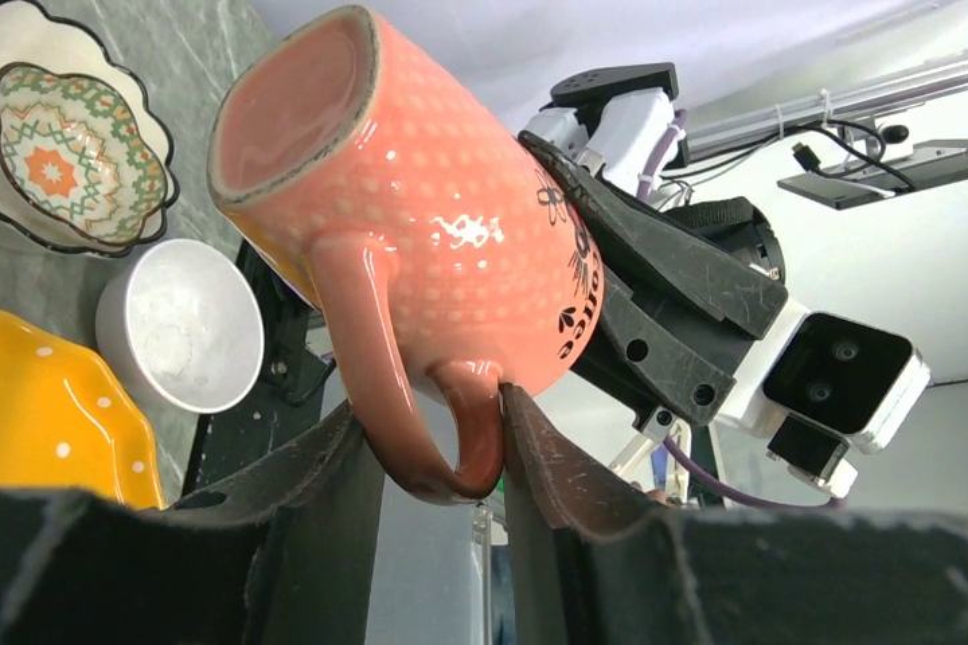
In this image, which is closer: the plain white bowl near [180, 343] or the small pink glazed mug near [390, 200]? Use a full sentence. Of the two, the plain white bowl near [180, 343] and the small pink glazed mug near [390, 200], the one nearest the camera is the small pink glazed mug.
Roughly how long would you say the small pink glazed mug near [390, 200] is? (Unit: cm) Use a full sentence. Based on the photo, the length of the small pink glazed mug near [390, 200] is estimated at 8.5 cm.
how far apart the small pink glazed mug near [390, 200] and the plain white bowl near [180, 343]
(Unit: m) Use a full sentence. As the crow flies, the small pink glazed mug near [390, 200] to the plain white bowl near [180, 343] is 0.352 m.
